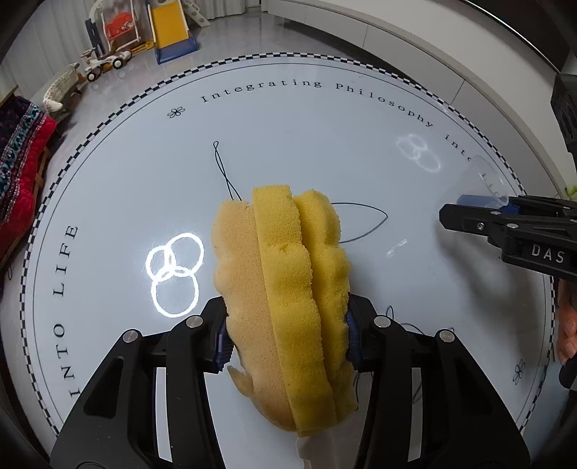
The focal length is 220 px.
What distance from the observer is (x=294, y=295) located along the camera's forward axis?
2.83 inches

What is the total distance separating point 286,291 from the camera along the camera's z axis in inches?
2.82

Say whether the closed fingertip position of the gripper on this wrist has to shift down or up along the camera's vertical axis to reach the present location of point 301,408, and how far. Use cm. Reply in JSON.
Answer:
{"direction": "down", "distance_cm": 2.7}

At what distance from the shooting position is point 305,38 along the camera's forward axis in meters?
1.439

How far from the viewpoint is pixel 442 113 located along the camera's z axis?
0.924 feet

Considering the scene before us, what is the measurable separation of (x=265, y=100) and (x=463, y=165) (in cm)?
28.1

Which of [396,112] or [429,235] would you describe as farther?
[396,112]

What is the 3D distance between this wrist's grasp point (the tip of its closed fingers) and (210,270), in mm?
67

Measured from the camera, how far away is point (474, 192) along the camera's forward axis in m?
0.210

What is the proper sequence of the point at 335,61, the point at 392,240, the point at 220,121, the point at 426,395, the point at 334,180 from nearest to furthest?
the point at 426,395 < the point at 392,240 < the point at 334,180 < the point at 220,121 < the point at 335,61

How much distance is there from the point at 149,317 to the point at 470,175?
15.38 inches

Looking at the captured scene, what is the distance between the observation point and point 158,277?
0.154 m

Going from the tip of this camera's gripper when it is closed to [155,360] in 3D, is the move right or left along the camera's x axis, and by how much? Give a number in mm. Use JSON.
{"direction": "left", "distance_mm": 48}

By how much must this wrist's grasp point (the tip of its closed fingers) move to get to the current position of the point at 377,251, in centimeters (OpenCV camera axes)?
(7.2, -1.7, 4.2)

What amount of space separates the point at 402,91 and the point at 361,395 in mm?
423

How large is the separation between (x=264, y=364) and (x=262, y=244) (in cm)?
4.3

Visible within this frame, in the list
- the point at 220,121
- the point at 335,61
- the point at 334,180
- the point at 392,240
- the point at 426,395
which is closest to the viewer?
the point at 426,395

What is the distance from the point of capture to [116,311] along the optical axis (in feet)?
0.450

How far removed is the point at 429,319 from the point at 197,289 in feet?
0.620

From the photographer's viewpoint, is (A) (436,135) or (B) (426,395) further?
(A) (436,135)

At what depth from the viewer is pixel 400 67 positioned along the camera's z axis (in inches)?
33.60

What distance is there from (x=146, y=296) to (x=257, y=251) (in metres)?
0.132

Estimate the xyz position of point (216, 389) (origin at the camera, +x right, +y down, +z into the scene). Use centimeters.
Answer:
(-5.2, 11.4, 12.2)

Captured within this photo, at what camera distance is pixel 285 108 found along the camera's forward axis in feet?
0.800

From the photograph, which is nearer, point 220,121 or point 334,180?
point 334,180

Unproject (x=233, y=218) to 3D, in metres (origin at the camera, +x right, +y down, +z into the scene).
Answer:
(-0.022, -0.005, 0.085)

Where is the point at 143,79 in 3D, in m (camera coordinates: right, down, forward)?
(-1.085, -1.107, 1.094)
